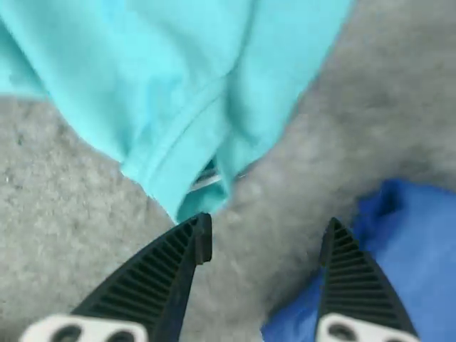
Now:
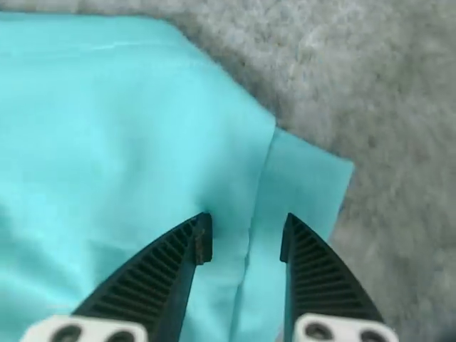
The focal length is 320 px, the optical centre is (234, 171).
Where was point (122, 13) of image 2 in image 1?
out of view
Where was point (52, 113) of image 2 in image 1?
out of view
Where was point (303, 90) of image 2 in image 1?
out of view
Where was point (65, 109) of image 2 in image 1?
out of view
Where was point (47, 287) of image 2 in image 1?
[85, 124]
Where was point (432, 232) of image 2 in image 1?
[373, 94]
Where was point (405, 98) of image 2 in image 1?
out of view
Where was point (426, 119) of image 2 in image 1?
out of view
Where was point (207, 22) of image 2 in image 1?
out of view
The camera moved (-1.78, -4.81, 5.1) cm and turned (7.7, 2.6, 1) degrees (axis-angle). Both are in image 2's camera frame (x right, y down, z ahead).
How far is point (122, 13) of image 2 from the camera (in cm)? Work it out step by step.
Same point in image 1: out of view, so can't triangulate
Depth ≈ 11.6 cm
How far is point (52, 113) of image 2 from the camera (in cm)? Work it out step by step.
Same point in image 1: out of view, so can't triangulate
Depth ≈ 11.7 cm
